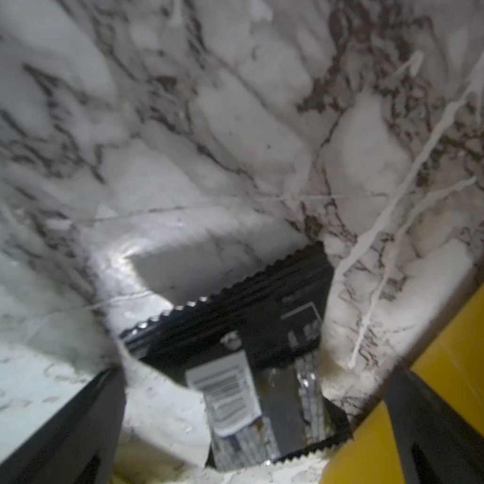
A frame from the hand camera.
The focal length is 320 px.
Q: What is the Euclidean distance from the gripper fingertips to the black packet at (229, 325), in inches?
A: 1.3 in
